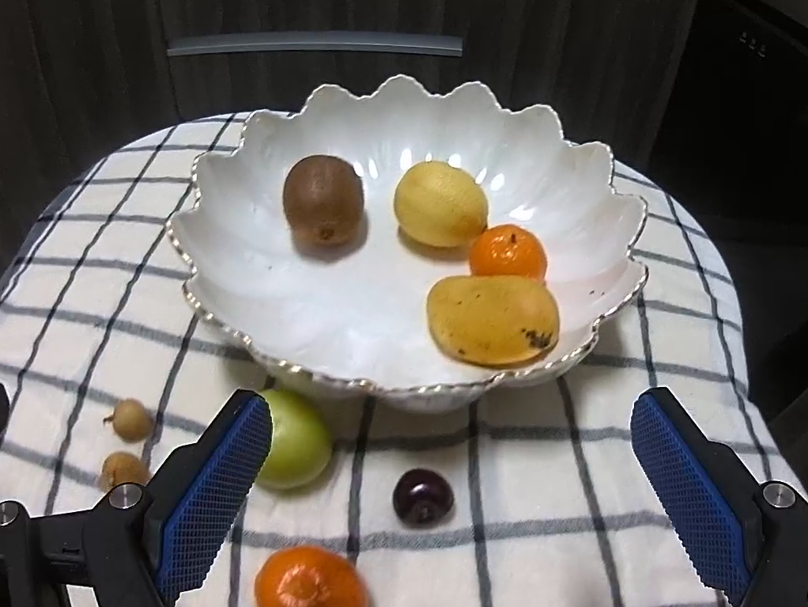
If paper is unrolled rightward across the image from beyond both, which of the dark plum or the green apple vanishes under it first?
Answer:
The green apple
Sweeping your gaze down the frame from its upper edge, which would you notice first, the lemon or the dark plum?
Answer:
The lemon
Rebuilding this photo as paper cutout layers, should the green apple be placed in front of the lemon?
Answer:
Yes
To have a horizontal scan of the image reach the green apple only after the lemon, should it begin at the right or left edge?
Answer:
Right
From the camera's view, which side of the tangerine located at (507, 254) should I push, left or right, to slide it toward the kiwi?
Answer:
Right
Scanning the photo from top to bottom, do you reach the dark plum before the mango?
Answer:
No
